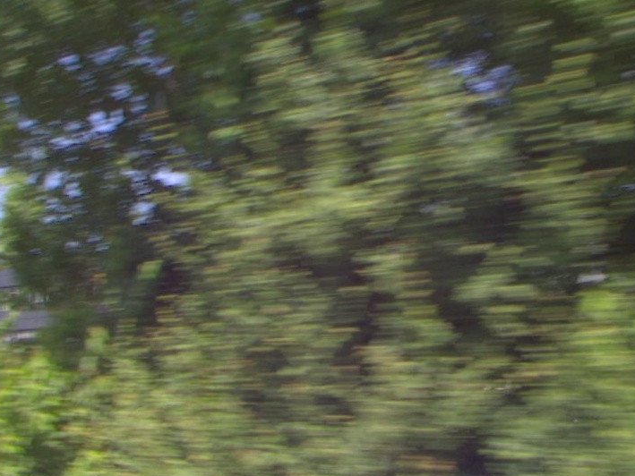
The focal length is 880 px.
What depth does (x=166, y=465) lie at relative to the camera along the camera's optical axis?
288 inches

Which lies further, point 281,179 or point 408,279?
point 281,179

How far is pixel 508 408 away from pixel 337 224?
2357 mm

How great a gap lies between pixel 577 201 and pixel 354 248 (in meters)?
1.48

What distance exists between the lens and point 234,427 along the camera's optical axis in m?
6.05

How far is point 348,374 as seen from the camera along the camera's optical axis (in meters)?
6.22

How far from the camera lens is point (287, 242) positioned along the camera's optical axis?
6517 mm

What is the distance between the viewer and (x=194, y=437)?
6.67 meters

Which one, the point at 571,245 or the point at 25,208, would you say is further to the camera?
the point at 25,208

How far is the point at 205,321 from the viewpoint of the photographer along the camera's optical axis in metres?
7.95

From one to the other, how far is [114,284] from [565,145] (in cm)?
530

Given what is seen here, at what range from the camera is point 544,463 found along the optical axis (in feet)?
17.8

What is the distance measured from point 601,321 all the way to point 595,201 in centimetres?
77

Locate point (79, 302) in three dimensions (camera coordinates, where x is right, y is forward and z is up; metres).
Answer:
(-2.68, 9.93, -0.71)

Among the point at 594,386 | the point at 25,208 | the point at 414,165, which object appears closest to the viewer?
the point at 414,165

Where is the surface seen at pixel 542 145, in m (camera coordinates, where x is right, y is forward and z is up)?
(1.41, 5.62, 0.55)

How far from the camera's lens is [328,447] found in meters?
5.65

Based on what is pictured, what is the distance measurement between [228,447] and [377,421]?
4.01 feet

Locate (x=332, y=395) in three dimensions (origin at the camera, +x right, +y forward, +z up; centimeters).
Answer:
(11, 623, -108)

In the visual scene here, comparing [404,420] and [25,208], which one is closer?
[404,420]

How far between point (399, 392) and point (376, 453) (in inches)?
16.8

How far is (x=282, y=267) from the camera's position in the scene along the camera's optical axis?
268 inches

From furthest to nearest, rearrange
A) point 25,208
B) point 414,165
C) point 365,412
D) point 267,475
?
point 25,208 → point 267,475 → point 414,165 → point 365,412
